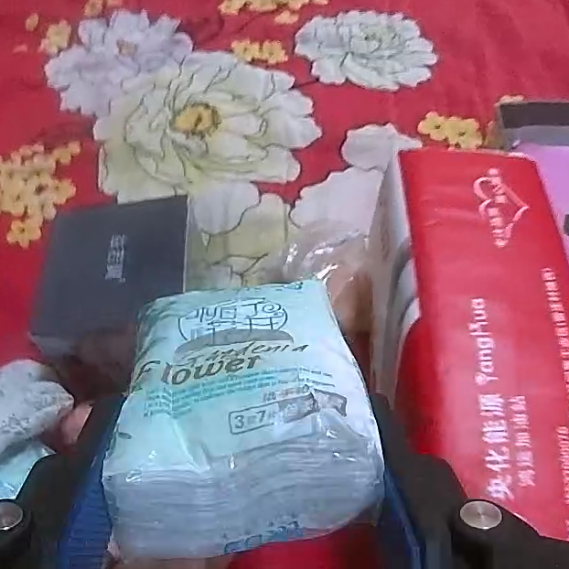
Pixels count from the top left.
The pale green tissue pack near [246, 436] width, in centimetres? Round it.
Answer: roughly 5cm
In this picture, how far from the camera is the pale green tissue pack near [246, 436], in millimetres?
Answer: Approximately 97mm.
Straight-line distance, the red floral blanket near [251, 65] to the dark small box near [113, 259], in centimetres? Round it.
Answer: Looks like 23cm.
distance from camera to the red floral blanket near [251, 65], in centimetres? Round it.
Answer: It's about 42cm away.
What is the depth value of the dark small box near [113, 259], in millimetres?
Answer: I'd estimate 258mm.
